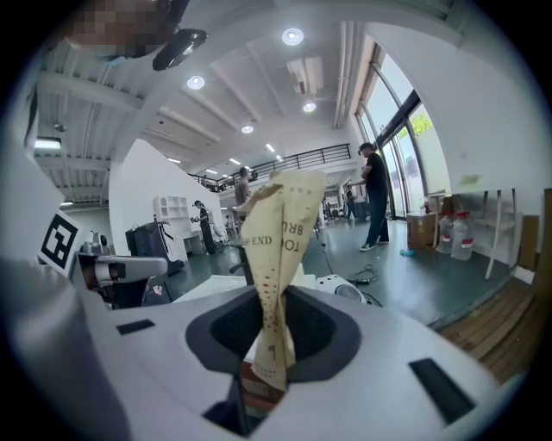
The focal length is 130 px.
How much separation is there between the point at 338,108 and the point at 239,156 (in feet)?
20.587

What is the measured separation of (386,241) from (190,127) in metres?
8.896

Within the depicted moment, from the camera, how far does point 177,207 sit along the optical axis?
346.8 cm

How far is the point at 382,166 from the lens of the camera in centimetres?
166.4

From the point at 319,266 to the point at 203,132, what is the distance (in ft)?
27.234

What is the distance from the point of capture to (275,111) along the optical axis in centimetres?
556.2

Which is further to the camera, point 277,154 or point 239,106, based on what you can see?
point 277,154

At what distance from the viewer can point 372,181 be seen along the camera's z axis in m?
1.785

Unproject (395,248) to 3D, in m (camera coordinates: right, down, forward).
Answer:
(1.820, 0.417, 1.601)

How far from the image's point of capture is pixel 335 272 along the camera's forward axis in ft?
4.690

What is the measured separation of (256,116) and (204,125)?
112.36 inches

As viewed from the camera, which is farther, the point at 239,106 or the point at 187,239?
the point at 239,106

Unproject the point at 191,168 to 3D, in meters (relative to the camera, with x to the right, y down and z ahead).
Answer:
(-6.264, -3.880, 8.074)

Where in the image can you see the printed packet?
[274,258]

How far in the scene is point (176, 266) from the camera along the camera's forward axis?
7.269 ft

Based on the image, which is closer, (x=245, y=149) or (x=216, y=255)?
(x=216, y=255)

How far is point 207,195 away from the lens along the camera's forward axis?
16.322ft

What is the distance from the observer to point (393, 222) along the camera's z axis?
317.3 cm
